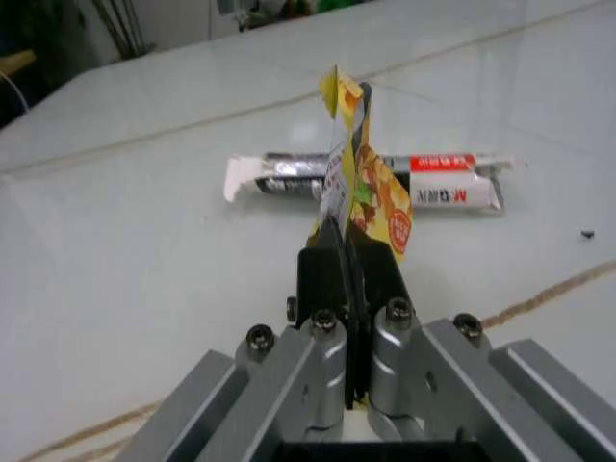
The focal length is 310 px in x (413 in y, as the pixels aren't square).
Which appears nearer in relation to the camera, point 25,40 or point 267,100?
point 267,100

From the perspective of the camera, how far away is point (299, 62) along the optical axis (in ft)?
1.633

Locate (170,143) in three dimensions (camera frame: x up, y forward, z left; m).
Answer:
(0.087, 0.403, 0.176)

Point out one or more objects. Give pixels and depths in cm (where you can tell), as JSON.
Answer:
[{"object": "yellow wrapper", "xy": [362, 184]}, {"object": "long sachet", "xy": [385, 179], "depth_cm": 15.9}]

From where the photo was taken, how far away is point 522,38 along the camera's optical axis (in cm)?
37.8

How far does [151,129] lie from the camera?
452 millimetres

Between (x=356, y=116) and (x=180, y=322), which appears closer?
(x=356, y=116)

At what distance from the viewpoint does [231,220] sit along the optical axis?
0.271 m

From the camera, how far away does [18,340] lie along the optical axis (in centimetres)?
23.3

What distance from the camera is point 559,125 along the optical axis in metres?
0.257

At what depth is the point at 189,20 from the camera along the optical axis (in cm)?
215.8

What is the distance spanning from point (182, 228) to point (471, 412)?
0.261 meters

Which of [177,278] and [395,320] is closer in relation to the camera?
[395,320]

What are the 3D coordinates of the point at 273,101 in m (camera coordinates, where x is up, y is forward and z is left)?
(0.132, 0.417, 0.043)

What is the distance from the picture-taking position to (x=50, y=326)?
0.235 m

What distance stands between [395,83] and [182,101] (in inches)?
12.99

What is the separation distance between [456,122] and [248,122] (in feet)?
0.780

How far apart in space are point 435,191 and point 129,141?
1.352ft
